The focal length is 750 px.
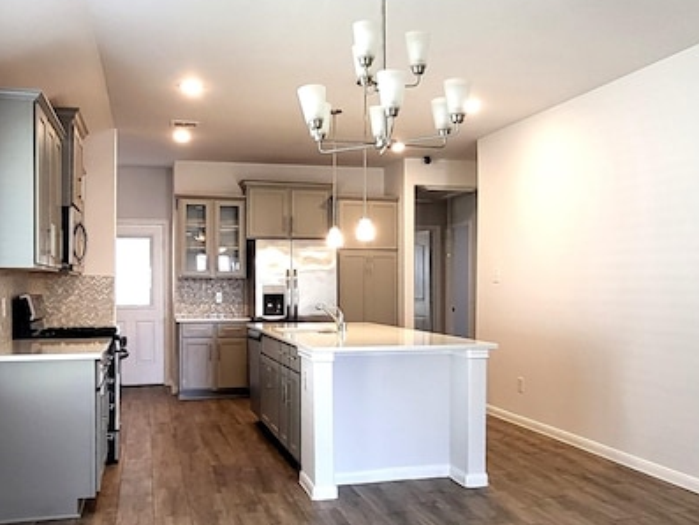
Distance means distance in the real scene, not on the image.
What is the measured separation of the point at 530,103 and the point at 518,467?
8.72ft

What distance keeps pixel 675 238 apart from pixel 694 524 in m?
1.67

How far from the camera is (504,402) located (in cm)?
659

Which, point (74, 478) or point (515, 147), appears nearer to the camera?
point (74, 478)

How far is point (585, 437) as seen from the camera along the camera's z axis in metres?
5.35

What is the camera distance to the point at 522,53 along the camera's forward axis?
4.45m

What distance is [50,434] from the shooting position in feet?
12.7

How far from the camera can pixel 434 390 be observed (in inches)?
184

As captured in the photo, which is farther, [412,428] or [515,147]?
[515,147]

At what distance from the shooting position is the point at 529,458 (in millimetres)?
5083

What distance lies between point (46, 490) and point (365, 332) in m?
2.42

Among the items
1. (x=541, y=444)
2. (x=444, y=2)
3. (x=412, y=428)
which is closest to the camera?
(x=444, y=2)

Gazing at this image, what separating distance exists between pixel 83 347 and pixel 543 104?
3683mm

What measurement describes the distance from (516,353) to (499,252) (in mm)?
917

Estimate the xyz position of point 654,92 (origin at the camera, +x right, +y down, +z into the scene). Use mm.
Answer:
(1897, -1055, 4682)

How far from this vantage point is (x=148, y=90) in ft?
17.3

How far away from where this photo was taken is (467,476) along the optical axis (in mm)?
4396

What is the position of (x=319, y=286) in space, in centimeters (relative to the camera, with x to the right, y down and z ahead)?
(-32, 26, 803)

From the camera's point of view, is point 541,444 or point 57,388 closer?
point 57,388

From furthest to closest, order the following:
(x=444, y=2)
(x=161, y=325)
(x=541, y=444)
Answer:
(x=161, y=325), (x=541, y=444), (x=444, y=2)

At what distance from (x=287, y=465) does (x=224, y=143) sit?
11.4 ft

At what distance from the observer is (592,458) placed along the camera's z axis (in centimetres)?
509

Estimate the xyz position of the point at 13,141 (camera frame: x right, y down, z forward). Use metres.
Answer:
(-1.70, -0.61, 3.86)
